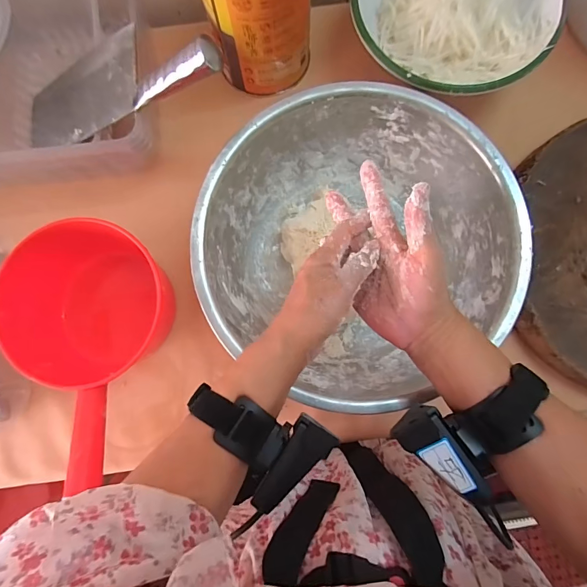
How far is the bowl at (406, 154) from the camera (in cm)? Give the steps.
Endpoints: (189, 248), (531, 248)
True size: about 39.9 cm
Apparent size = 531 - 189 = 342 px
Focal length: about 370 px
Depth = focal length * true size / apparent size = 370 * 39.9 / 342 = 43.2 cm
